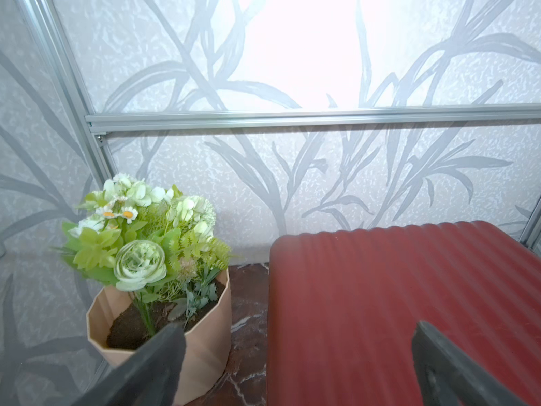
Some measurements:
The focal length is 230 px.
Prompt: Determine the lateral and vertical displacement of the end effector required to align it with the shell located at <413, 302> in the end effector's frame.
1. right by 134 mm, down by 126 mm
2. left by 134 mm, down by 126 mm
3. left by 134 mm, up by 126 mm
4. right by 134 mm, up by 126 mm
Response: 1.

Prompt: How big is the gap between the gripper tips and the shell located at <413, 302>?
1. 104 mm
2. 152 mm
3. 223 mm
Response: 3.

